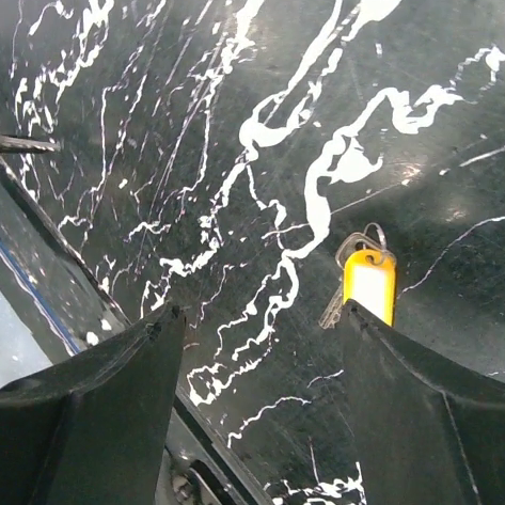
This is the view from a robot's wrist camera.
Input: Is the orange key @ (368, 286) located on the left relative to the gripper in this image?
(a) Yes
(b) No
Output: (b) No
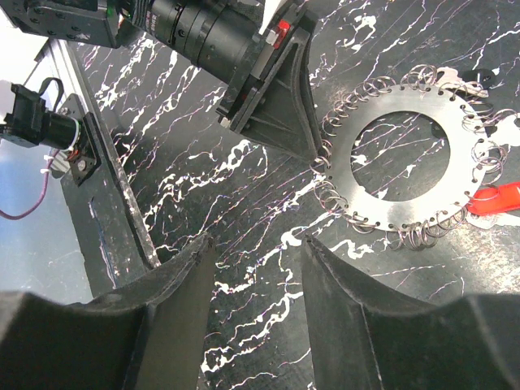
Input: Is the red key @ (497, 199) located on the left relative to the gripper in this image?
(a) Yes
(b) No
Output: (b) No
